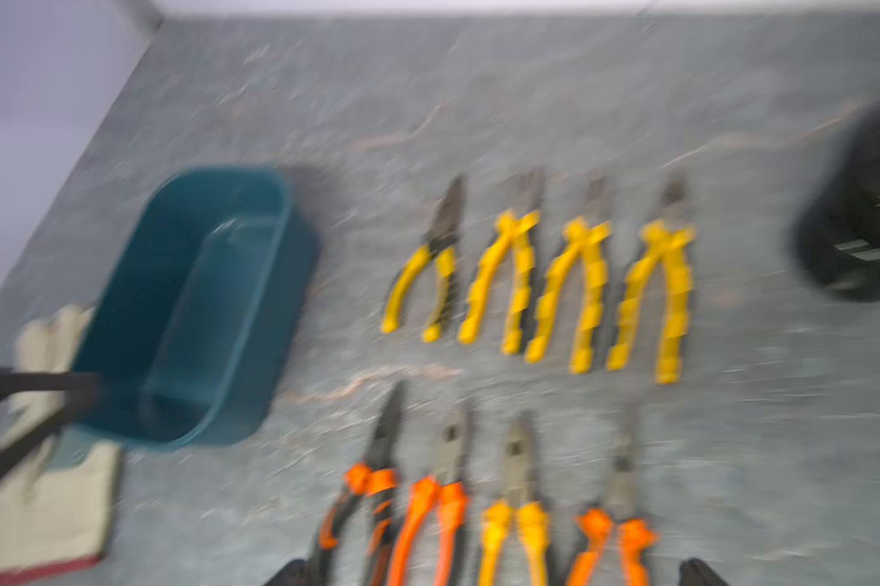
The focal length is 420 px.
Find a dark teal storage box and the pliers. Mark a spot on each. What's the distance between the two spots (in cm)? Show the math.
Dark teal storage box: at (193, 324), depth: about 42.4 cm
Pliers: at (440, 242), depth: about 39.0 cm
Gap across the image: about 26.6 cm
Depth gap = 42.4 - 39.0 = 3.4 cm
Straight-line distance = sqrt(gap across the image^2 + depth gap^2) = sqrt(26.6^2 + 3.4^2) = 26.8 cm
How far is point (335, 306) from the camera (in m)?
0.404
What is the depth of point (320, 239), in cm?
43.5
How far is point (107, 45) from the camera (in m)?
0.589
